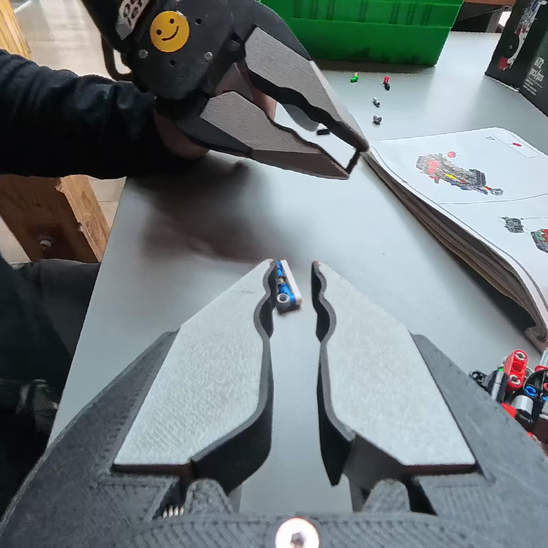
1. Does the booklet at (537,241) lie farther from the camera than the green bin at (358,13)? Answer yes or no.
No.
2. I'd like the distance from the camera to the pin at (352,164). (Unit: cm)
It's 23.6 cm away.
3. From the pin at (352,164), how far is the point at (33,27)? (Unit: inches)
~161.6 in
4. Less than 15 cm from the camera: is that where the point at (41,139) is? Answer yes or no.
No.
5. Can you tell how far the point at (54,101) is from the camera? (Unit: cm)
Approximately 31.2 cm.
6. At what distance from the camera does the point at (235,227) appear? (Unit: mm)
The camera is 285 mm from the point at (235,227).
